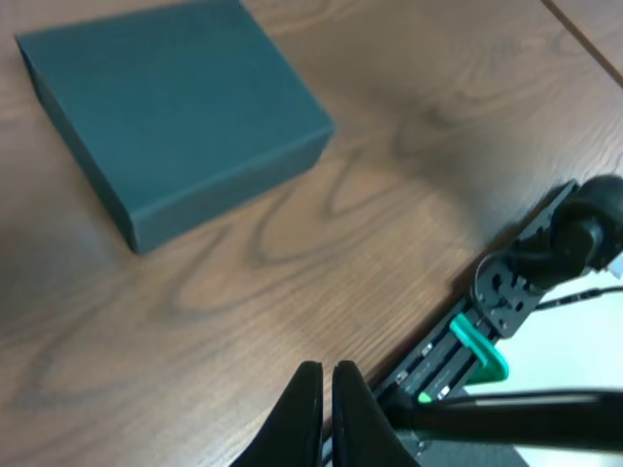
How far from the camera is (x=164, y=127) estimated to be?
1.123ft

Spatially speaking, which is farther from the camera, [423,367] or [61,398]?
[423,367]

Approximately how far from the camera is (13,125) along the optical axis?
388 mm

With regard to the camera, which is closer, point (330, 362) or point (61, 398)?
point (61, 398)

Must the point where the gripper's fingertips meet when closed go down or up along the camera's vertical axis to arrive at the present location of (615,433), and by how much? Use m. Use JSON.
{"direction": "down", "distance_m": 0.061}

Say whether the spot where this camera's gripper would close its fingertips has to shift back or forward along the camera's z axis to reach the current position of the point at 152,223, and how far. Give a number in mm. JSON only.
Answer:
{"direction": "forward", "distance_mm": 240}

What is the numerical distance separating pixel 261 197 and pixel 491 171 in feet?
1.091

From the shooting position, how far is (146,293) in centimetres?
37.0

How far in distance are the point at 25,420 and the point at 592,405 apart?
368 millimetres

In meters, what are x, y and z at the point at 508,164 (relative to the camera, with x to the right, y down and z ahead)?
(0.282, -0.099, 0.593)

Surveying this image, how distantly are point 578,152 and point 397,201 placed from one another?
1.231ft

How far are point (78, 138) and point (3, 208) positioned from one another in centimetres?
10.3

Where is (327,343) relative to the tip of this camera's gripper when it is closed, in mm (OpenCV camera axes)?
(14, 72, 311)

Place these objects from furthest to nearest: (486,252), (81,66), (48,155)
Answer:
1. (486,252)
2. (48,155)
3. (81,66)

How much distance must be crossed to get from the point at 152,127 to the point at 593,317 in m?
0.562

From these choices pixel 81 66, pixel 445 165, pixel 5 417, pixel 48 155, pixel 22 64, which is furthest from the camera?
pixel 445 165

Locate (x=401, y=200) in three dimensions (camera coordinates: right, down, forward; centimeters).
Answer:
(10.9, -4.0, 50.3)

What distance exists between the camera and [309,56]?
54.5cm

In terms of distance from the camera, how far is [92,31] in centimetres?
35.6

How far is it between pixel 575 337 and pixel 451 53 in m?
0.448

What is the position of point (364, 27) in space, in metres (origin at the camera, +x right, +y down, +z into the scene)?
(0.076, -0.296, 0.602)

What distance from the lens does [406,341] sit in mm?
434

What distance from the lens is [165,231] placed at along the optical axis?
36.7cm

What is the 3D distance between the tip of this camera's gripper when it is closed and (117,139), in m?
0.296

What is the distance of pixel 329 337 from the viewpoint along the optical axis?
0.408 metres

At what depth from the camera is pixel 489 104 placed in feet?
2.071

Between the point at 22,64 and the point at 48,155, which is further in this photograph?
the point at 22,64
